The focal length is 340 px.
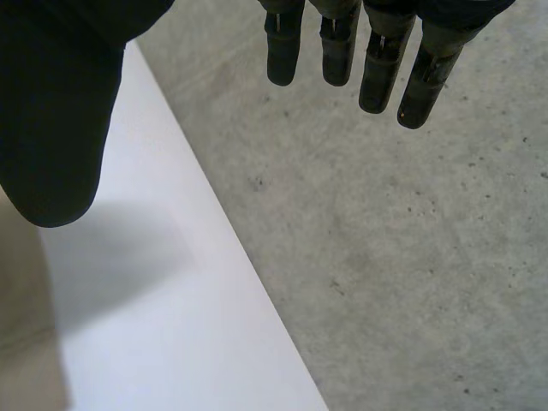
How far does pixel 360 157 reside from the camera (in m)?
0.52

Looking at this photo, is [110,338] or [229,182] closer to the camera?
[110,338]

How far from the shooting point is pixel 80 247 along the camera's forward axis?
0.32 meters

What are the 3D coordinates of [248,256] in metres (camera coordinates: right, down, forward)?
(-0.037, 0.090, 0.567)

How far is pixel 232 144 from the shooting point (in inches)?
22.15

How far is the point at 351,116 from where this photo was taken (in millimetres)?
521

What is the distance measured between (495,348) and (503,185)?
244 mm

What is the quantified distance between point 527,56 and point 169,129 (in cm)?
53.2

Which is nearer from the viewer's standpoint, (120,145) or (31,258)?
(31,258)

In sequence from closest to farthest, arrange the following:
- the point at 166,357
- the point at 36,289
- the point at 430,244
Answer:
the point at 36,289
the point at 166,357
the point at 430,244

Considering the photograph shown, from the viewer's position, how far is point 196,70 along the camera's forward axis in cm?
56.7

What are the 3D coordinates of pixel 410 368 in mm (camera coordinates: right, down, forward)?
(219, 261, 526)

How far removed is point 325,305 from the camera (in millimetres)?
548

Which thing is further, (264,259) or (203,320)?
(264,259)

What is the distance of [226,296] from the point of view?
46.5 centimetres

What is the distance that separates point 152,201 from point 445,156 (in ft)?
1.38

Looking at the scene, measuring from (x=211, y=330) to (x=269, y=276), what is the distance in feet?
0.56

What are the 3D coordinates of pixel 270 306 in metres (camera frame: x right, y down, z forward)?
(-0.001, 0.169, 0.551)

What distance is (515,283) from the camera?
488 mm

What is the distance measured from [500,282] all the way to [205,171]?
19.16 inches

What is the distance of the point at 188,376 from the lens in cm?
35.2

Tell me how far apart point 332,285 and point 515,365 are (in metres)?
0.29

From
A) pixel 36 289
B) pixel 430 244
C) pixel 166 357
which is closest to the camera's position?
pixel 36 289
